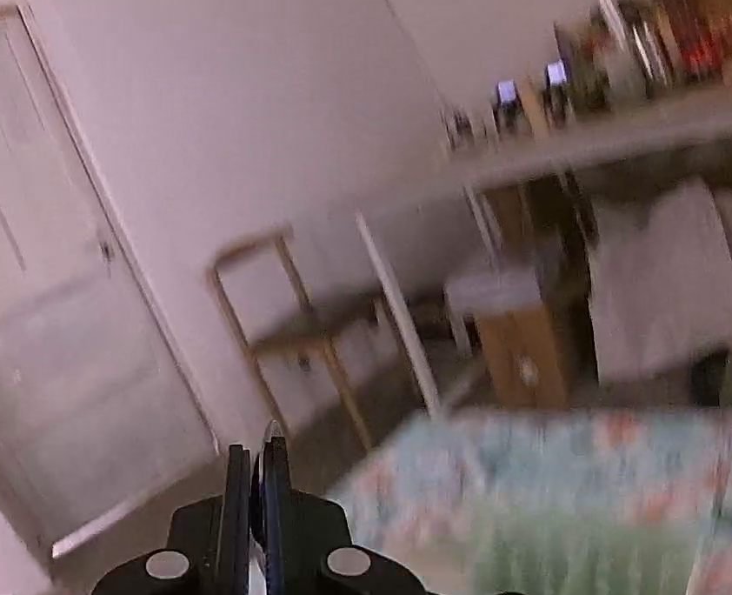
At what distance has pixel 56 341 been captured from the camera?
64.20 inches

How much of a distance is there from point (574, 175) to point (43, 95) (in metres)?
2.15

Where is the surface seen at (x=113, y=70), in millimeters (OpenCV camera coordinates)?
(-860, -838, 1642)

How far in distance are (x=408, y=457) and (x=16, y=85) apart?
1.90 metres

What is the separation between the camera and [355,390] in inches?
82.02

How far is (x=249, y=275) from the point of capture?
1859 millimetres

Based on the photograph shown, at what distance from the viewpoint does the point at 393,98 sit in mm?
2427

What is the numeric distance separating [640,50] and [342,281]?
1.39m

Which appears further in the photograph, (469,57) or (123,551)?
(469,57)

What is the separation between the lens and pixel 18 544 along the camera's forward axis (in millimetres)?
1278

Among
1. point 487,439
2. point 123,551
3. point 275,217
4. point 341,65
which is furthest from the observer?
point 341,65

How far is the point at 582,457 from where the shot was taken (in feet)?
1.44

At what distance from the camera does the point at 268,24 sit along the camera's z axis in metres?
2.05

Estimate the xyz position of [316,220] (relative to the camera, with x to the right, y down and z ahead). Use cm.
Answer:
(-18.9, -29.9, 206.5)

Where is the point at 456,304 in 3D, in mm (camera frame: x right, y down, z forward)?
(263, 17, 1530)

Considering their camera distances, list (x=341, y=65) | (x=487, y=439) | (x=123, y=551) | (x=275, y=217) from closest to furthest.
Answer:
(x=487, y=439)
(x=123, y=551)
(x=275, y=217)
(x=341, y=65)

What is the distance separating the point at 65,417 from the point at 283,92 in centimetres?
151.9

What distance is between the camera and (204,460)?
75.83 inches

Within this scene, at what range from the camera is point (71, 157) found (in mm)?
1692

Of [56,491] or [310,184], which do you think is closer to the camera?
[56,491]

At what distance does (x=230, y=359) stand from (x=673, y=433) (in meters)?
1.63

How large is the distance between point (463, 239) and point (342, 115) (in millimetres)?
829

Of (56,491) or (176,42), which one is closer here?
(56,491)
